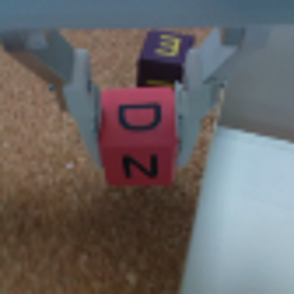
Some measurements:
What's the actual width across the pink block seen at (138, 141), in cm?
About 3.2 cm, judging by the image.

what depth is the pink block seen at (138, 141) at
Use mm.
Roughly 170 mm from the viewpoint.

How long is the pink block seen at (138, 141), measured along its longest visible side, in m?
I make the pink block seen at (138, 141) about 0.051 m.

